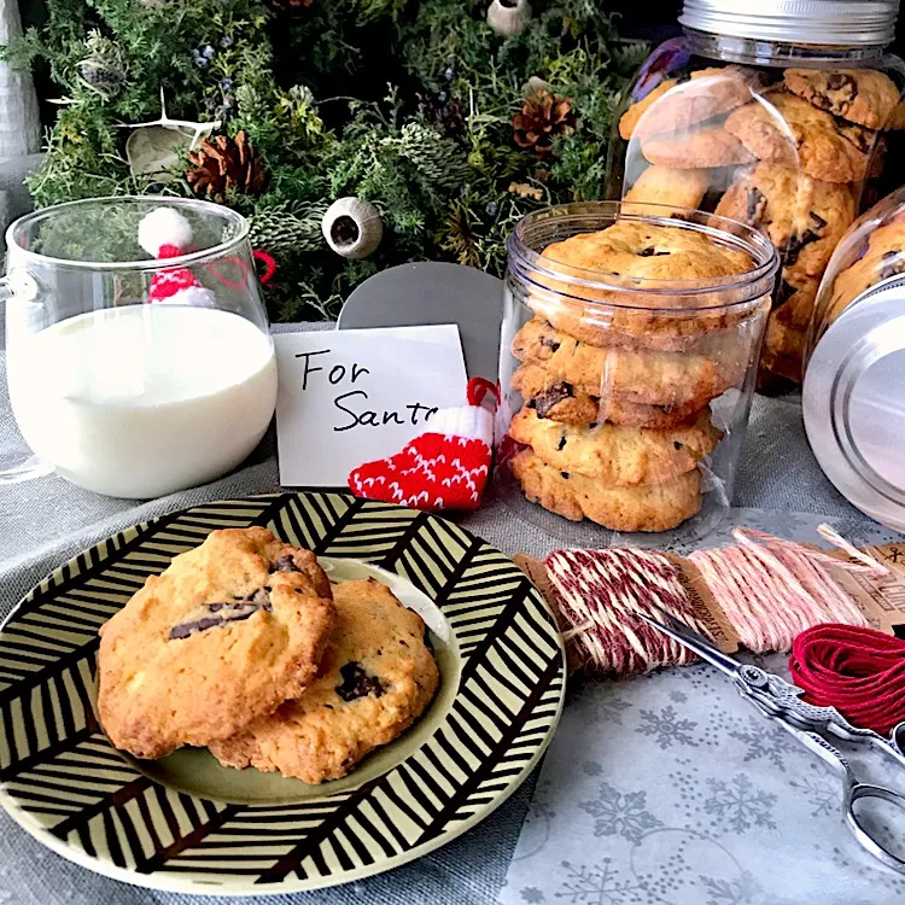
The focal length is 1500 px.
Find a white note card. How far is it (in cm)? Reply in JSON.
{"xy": [358, 396], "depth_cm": 56.1}
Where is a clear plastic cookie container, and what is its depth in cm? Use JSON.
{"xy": [628, 368], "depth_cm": 48.6}
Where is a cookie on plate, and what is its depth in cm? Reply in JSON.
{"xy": [211, 643], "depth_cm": 39.8}
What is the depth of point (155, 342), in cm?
50.4
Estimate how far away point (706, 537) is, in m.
0.518
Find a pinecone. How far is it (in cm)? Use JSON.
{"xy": [225, 167], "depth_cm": 62.8}
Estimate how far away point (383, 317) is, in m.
0.605
